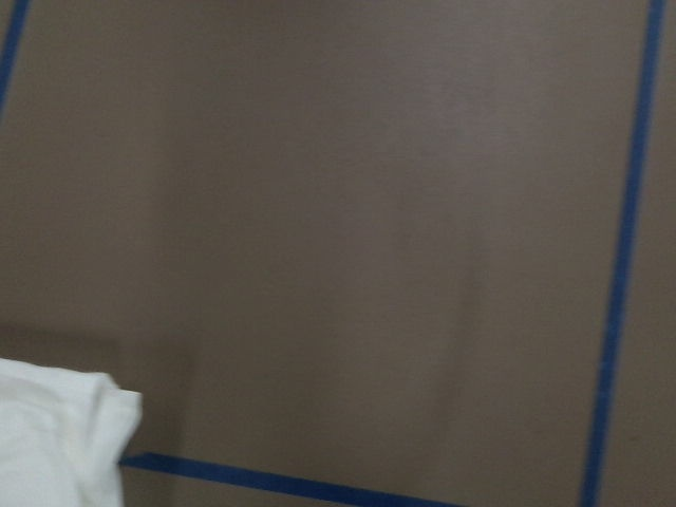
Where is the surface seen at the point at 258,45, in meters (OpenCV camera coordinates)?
(-0.050, -0.128, 0.304)

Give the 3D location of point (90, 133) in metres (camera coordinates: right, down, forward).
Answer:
(-0.152, -0.072, 0.298)

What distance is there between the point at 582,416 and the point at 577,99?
0.618ft

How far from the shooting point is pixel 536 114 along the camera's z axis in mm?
298

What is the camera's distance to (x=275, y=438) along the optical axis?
27.7 cm

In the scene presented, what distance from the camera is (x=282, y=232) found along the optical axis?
11.41 inches

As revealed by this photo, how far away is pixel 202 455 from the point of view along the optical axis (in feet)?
0.907

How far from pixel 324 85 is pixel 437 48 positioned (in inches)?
2.91

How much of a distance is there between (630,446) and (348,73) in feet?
0.898

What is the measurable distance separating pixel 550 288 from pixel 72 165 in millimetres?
295

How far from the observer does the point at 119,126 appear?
29.8 centimetres

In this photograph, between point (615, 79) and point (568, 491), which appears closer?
point (568, 491)

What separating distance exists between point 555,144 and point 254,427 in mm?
244

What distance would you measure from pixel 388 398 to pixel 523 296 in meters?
0.099

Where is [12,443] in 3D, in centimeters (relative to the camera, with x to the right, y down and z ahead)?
(-18.6, 10.9, 27.6)

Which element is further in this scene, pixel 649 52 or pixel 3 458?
pixel 649 52

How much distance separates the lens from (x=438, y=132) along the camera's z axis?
297mm

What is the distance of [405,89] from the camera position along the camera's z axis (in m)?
0.300

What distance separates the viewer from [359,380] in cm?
28.0

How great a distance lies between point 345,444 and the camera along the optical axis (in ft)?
0.908

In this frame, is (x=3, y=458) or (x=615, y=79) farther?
(x=615, y=79)
